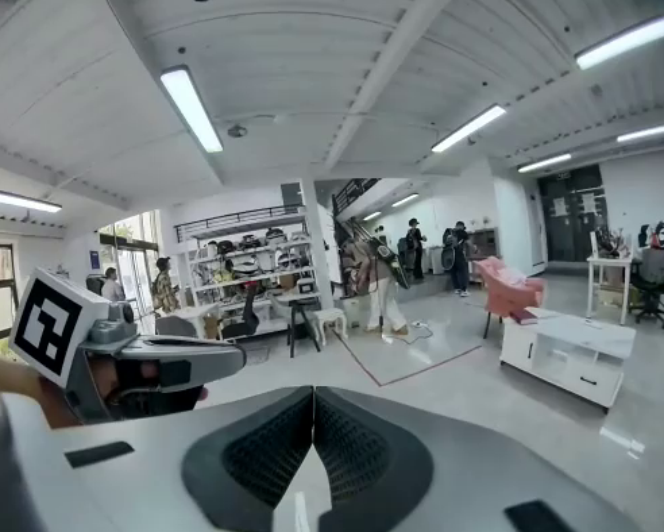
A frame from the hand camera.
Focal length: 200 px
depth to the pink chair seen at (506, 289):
174.0 cm
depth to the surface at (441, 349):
198.0 cm
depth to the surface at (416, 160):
403.5 cm
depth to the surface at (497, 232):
380.5 cm
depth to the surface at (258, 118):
213.3 cm
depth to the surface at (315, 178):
375.6 cm
